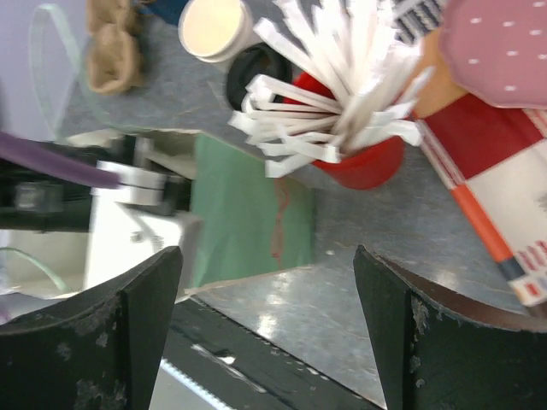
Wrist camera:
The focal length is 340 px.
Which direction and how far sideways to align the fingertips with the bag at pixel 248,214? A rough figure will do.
left by 18 millimetres
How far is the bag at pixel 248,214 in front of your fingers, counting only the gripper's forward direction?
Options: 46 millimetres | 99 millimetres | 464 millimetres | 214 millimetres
99 millimetres
